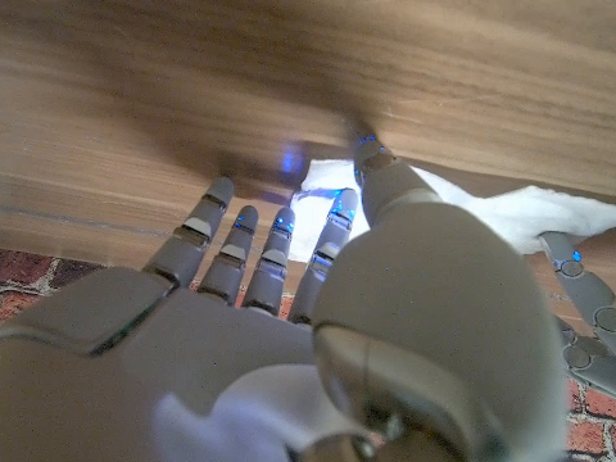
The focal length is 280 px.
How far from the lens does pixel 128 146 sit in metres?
0.161

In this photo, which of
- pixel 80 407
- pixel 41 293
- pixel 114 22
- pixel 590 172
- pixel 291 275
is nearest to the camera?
pixel 80 407

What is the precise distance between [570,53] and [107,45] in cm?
16.0

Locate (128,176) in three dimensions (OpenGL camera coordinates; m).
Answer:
(-0.127, 0.035, -0.192)

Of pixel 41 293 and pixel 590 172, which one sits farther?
pixel 41 293

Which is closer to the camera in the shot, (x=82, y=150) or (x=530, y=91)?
(x=530, y=91)

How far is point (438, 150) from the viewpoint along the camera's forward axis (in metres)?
0.145

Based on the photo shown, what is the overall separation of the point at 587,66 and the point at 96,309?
0.519 feet

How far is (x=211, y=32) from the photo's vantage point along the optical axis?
0.323 feet

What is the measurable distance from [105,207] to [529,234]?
34.3 cm

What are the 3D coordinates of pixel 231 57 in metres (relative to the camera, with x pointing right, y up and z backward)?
(-0.029, 0.060, -0.107)

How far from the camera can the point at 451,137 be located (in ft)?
0.450

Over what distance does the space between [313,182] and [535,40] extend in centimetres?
10.4

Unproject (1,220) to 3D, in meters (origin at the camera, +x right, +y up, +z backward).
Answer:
(-0.374, 0.012, -0.316)

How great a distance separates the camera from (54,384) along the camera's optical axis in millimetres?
45

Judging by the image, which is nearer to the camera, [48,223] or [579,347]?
[579,347]

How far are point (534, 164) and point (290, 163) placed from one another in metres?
0.121

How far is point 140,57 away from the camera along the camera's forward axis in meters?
0.108

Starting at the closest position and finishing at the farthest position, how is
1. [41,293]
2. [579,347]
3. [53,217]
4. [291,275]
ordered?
[579,347] < [53,217] < [291,275] < [41,293]

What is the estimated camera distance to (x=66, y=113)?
13.9 cm

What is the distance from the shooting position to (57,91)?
127 mm

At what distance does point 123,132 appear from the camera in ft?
0.491

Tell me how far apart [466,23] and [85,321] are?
0.415ft
